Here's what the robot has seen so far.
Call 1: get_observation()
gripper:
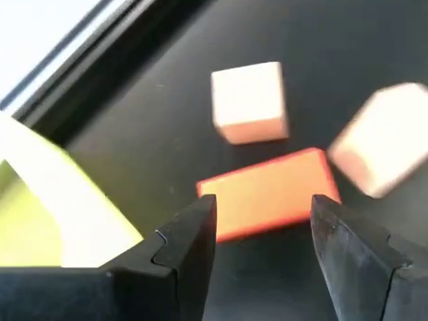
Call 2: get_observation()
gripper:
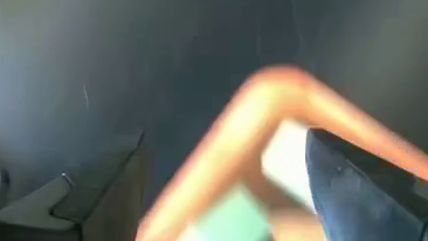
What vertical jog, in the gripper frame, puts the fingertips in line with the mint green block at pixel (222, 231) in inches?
Down 3.7 inches.
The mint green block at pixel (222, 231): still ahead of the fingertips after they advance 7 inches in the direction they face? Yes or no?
No.
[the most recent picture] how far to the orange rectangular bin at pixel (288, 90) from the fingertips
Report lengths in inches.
About 4.2 inches.
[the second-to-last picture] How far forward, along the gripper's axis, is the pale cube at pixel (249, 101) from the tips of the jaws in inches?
About 1.5 inches.
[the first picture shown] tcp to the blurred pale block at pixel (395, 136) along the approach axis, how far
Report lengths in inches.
About 1.0 inches.
